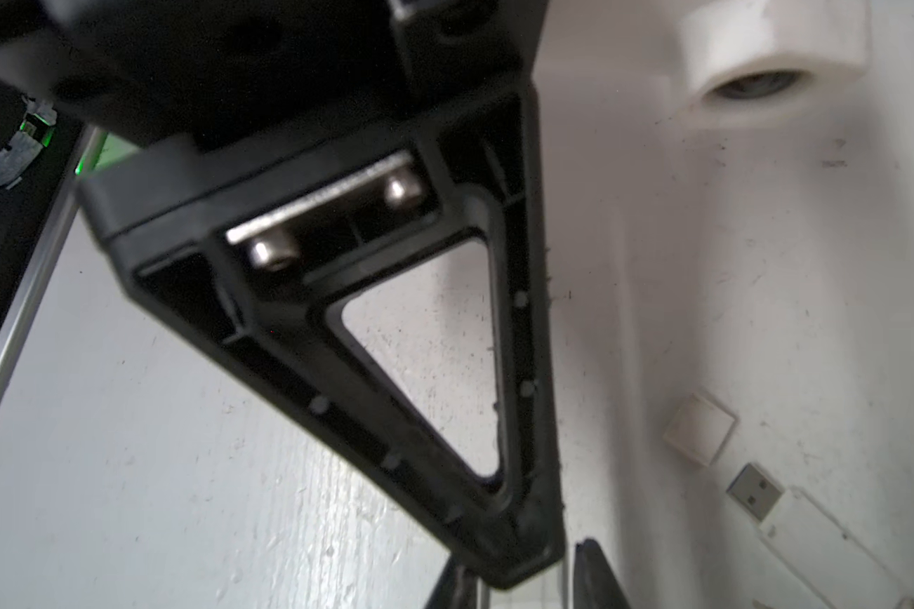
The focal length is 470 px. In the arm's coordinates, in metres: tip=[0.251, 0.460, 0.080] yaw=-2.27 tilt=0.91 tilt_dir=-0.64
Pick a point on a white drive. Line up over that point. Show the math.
White drive: at (818, 556)
Spot straight below the gripper: (527, 566)
Offset right in the image ≈ 0.084 m
Offset up in the image ≈ 0.001 m
Image right, in the arm's axes = (cos(yaw), sin(yaw)) = (cos(-2.27), sin(-2.27)) = (-0.644, -0.765)
Image up, in the arm's axes = (-sin(yaw), cos(yaw)) = (0.765, -0.644)
Move = offset right * image right + offset up * image up = 0.084 * (-0.644, -0.765) + 0.001 * (0.765, -0.644) = (-0.053, -0.065) m
New position = tip + move = (0.251, 0.460) + (-0.053, -0.065) = (0.198, 0.395) m
Distance to move = sqrt((-0.053)^2 + (-0.065)^2) = 0.084 m
Lined up to begin with (within 0.02 m)? 0.084 >= 0.02, so no
